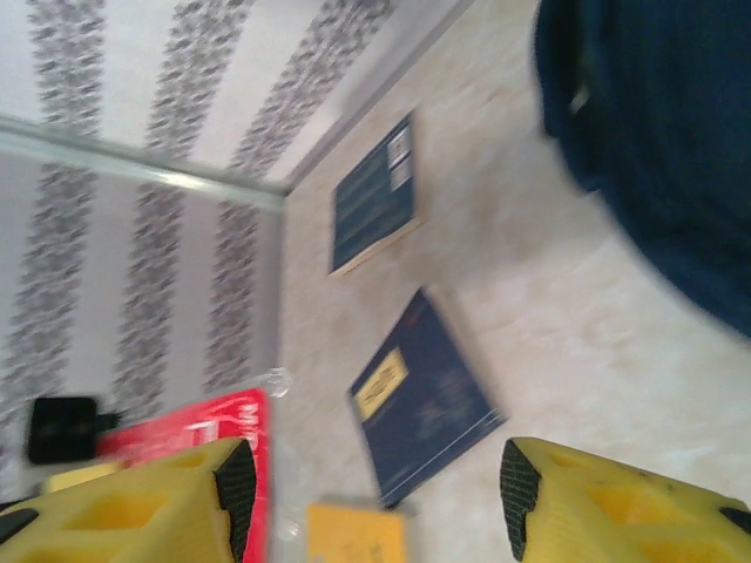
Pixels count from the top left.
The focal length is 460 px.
How far across, left or right, is the yellow book located at (345, 534) from the jaws (m)? No need to be exact. Positive means right.

-0.03

How much does the wrist need to advance for the fingertips to be even with the yellow book located at (345, 534) (m)? No need to be exact.

0.25

What's the fingertip-to-target distance if the target is the pale yellow label (m)? No need to be exact.

0.36

